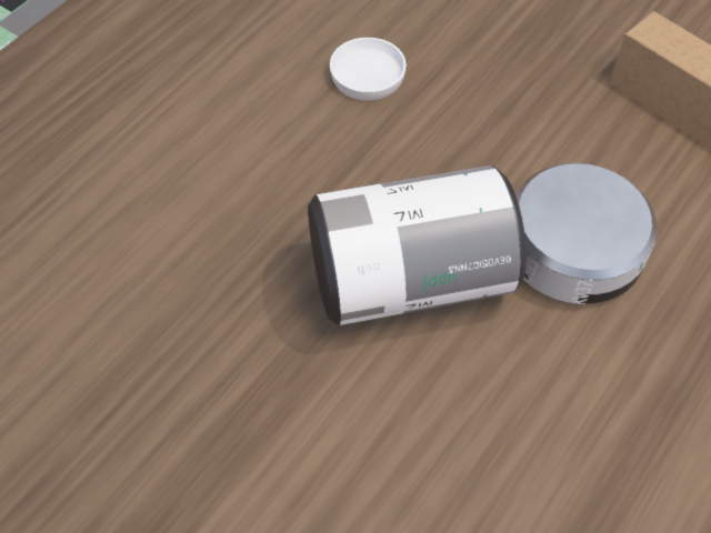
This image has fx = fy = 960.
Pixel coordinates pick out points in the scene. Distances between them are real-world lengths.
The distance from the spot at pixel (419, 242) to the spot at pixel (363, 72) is 8.0 inches.
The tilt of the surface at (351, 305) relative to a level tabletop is 80°.
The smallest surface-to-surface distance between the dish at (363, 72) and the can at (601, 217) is 4.9 inches.
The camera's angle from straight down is 34°.
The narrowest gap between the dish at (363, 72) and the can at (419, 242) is 4.4 inches.
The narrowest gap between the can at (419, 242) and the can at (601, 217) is 0.2 inches.
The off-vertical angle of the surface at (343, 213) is 85°.
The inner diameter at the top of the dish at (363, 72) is 2.0 inches.
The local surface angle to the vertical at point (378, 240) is 65°.
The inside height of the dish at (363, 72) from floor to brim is 0.3 inches.
